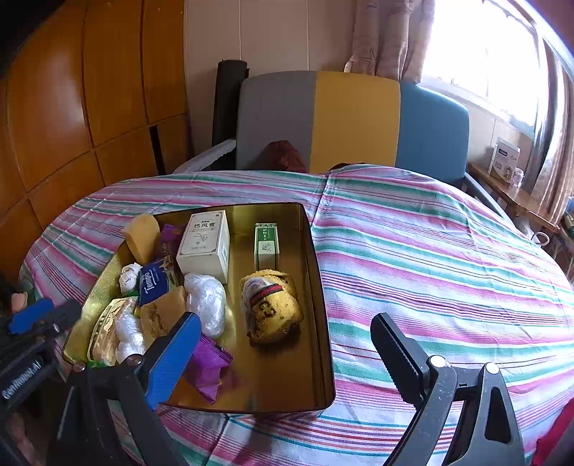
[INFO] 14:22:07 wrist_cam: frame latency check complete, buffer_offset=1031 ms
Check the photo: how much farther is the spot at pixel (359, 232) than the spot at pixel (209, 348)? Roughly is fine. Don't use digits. eight inches
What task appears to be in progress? Robotic handling of items in a container.
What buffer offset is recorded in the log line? The recorded buffer offset is 1031 ms.
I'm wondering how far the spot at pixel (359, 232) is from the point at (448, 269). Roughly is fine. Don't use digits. seven inches
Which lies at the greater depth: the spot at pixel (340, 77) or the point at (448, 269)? the spot at pixel (340, 77)
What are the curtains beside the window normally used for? Curtains are normally used to block or reduce the light coming through a window and to provide privacy.
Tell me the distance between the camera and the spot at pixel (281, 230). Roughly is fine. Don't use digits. fourteen inches
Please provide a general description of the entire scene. An open container holding assorted packages, boxes and wrapped items rests on a surface covered with a multicoloured striped cloth. Dark mechanical arms with blue parts extend into the view from the lower edge and left side. Behind the surface are a backrest in grey, yellow and blue, brown panelling, and a bright window with curtains.
